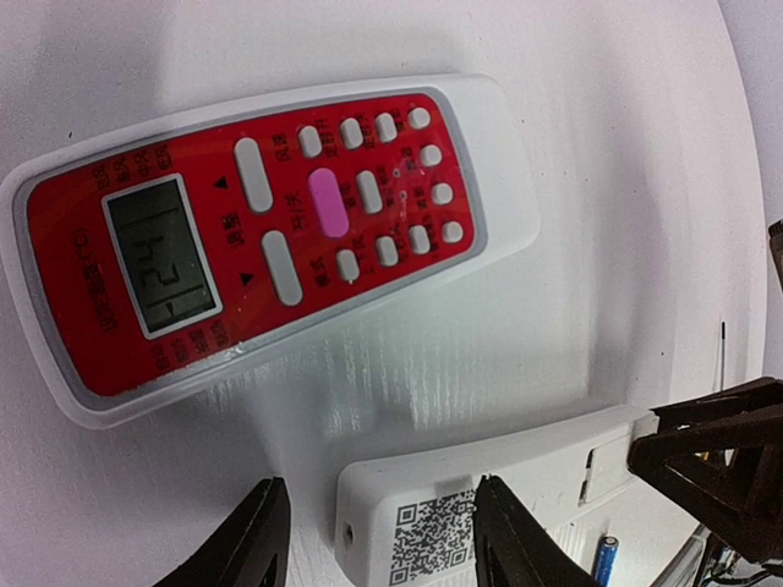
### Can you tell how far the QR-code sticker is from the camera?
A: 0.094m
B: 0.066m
A

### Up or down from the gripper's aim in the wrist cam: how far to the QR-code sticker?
0.009m down

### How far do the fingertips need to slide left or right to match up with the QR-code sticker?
0.014m to the right

